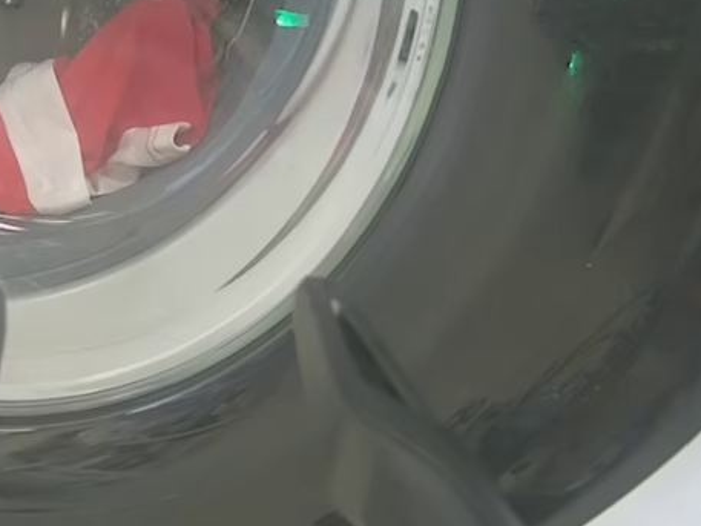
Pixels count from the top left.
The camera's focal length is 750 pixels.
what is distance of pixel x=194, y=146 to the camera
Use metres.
0.364m

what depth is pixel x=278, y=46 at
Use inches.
13.1in

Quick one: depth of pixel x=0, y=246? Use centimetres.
34.5cm

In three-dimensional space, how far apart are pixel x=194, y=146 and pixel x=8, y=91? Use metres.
0.109m

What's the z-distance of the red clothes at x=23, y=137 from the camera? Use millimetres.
371mm

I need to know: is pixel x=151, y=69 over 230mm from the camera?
yep

